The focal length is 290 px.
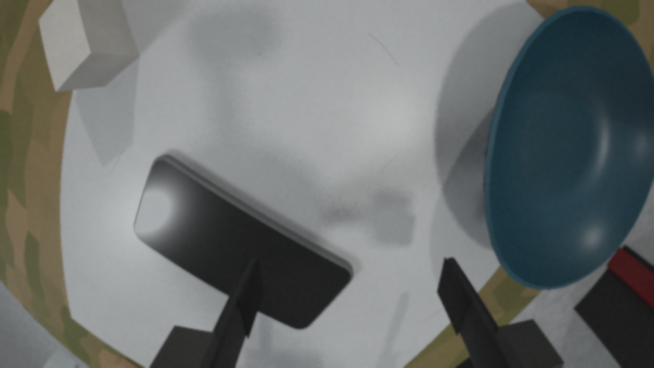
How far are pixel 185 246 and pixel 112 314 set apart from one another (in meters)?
0.169

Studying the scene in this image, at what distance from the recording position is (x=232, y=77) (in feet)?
0.504

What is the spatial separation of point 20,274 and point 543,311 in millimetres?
1822

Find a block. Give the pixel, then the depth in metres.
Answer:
[86,42], 0.100 metres

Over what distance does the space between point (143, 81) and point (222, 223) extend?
0.358 ft

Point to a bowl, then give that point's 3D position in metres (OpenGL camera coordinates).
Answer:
[569, 148], at (0.180, 0.026, -0.158)

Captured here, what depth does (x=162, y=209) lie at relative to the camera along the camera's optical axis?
173 millimetres

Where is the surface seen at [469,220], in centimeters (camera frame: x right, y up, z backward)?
(9.9, -2.5, -18.1)

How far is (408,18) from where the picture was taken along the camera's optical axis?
0.462ft

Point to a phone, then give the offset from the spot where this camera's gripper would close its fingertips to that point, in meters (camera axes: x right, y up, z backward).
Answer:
(234, 235), offset (-0.074, 0.016, -0.035)

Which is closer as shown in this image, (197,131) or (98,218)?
(197,131)

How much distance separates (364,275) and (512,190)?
0.120 m

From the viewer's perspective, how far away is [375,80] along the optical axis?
15.4 cm

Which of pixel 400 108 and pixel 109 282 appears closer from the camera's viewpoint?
pixel 400 108

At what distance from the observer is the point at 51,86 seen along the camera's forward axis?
152 mm

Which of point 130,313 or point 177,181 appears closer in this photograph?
point 177,181

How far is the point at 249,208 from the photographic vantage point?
176 millimetres

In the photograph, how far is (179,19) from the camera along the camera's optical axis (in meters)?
0.141

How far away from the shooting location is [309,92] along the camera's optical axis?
15.7 centimetres

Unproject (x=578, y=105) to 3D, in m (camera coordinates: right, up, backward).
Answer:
(0.185, 0.057, -0.147)
